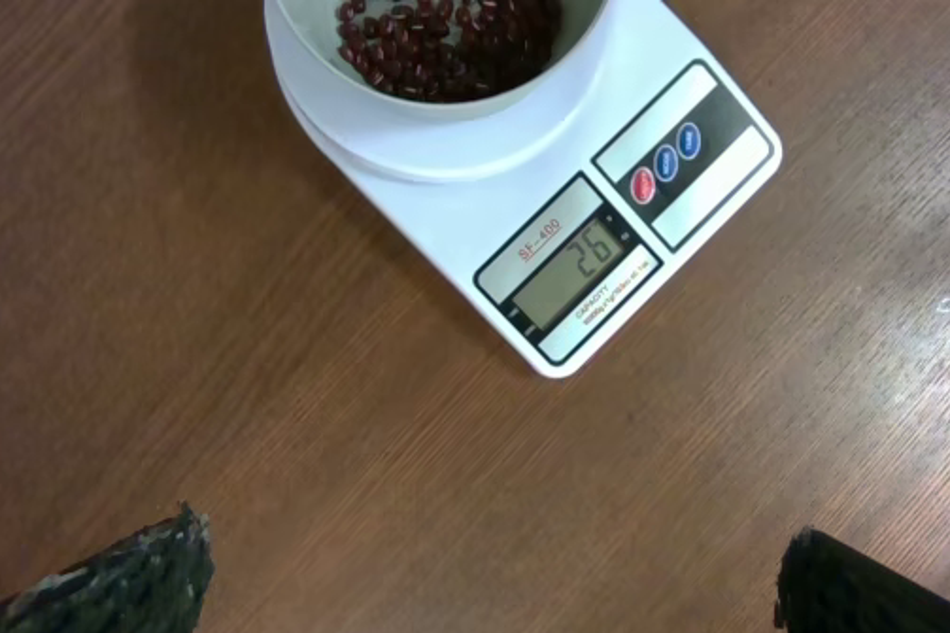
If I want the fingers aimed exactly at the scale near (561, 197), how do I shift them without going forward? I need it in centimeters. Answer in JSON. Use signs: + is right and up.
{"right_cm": 2.5, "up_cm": 1.1}
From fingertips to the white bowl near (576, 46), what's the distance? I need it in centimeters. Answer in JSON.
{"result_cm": 17.2}
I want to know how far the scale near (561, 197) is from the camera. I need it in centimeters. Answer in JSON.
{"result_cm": 26.8}
